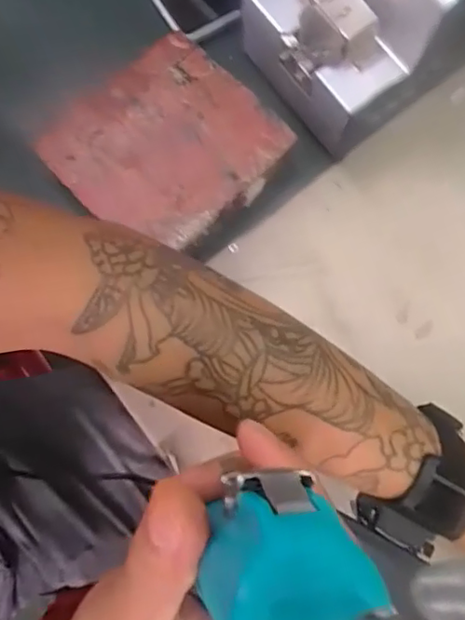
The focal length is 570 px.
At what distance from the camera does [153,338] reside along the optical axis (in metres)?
0.259

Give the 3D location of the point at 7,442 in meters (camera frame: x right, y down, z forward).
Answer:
(-0.198, 0.115, 0.527)

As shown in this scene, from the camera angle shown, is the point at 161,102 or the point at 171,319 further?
the point at 161,102

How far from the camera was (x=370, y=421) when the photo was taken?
0.282m

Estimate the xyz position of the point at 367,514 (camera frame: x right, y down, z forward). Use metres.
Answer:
(0.072, 0.108, 0.314)

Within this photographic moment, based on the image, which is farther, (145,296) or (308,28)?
(308,28)

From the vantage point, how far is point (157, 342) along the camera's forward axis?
0.851ft

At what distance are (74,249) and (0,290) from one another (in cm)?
3.5

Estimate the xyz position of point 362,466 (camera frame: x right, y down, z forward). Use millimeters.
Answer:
(64, 76, 287)

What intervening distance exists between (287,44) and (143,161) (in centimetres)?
13.1

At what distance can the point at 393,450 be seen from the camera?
0.283 meters

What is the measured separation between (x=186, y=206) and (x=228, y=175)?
3.7 cm

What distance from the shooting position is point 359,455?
0.935 feet

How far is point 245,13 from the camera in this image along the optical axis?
0.406 meters

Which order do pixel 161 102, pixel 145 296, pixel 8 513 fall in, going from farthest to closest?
1. pixel 8 513
2. pixel 161 102
3. pixel 145 296

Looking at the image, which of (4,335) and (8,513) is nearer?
(4,335)

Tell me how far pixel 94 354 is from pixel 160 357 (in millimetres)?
35

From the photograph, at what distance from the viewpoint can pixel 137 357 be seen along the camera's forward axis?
26.4 cm

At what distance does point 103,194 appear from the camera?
394 millimetres

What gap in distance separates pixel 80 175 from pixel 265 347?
0.208 meters

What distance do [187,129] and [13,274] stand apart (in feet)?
0.662

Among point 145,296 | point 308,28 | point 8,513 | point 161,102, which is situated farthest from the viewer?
point 8,513

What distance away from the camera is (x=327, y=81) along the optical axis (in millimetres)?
373
